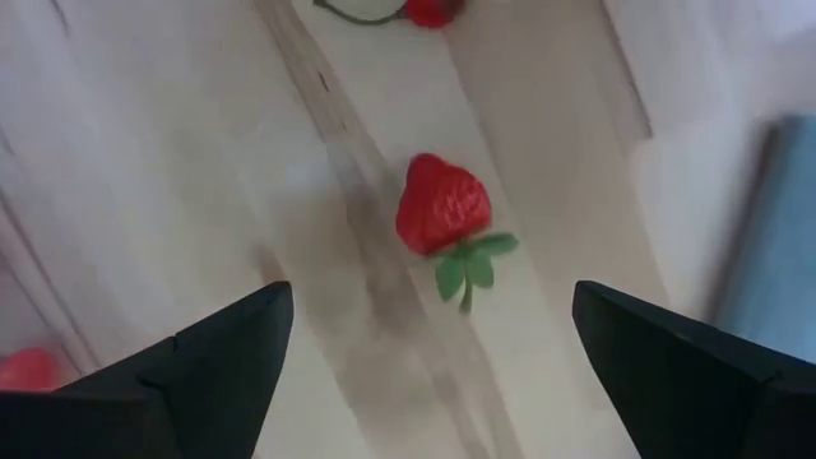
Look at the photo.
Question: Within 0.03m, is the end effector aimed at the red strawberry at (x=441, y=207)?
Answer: Yep.

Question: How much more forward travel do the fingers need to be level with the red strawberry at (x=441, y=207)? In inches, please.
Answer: 1.0in.

